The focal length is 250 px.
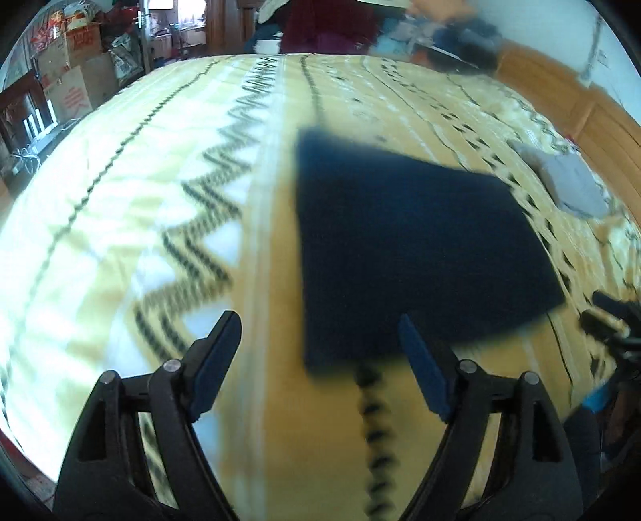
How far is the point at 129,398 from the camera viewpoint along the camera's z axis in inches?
2.07

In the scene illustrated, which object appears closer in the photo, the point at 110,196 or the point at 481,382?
the point at 481,382

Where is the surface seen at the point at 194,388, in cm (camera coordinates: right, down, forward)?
(-3.8, 4.1, 6.1)

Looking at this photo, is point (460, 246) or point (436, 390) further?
point (460, 246)

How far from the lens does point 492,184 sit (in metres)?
0.268

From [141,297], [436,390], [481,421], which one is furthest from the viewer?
[141,297]

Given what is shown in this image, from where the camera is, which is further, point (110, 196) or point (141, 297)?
point (110, 196)

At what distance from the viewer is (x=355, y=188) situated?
23.0 centimetres

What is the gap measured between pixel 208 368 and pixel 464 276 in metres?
0.190

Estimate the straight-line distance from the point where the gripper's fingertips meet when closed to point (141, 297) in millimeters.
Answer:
131

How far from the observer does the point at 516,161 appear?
37.9cm

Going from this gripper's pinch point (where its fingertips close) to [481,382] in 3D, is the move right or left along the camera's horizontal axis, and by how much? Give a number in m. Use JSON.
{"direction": "right", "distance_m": 0.052}

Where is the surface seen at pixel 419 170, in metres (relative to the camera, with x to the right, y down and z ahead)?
(0.123, -0.103, 0.262)

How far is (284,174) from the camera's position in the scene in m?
0.241

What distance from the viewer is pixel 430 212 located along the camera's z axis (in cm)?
21.5

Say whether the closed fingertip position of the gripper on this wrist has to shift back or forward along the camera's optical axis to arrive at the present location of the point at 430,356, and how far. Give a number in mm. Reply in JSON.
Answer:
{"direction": "back", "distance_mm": 55}

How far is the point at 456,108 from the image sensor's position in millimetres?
539

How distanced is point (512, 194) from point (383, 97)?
356mm

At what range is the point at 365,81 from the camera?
1.751ft

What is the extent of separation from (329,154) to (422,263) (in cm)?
16.9

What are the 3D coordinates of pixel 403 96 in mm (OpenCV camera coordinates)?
(220, -406, 498)

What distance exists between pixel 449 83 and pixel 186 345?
4.224 ft

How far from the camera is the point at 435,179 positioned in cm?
25.3

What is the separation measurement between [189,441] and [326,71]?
0.788 m

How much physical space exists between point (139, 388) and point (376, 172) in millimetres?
266

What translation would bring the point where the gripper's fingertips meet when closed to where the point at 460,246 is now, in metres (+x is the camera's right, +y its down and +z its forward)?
(0.129, -0.044, 0.062)

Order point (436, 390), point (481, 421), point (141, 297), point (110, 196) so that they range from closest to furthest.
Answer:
point (481, 421) → point (436, 390) → point (141, 297) → point (110, 196)
